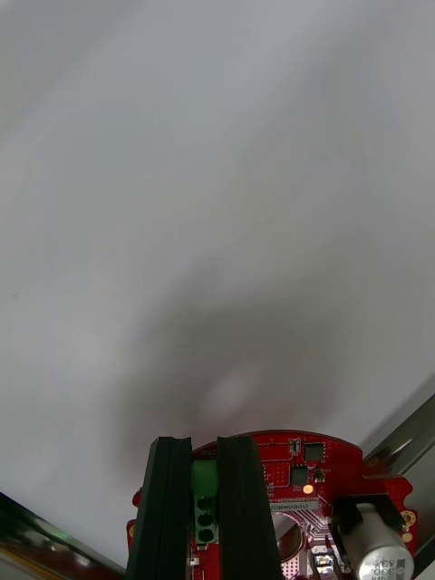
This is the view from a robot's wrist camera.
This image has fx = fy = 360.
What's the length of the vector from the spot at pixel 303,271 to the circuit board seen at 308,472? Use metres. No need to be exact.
The 3D distance between the spot at pixel 303,271 and the circuit board seen at 308,472 comes to 0.07 m.
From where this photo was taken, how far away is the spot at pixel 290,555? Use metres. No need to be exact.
From where the picture was taken, the spot at pixel 290,555 is about 0.12 m away.
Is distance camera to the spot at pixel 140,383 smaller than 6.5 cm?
nope
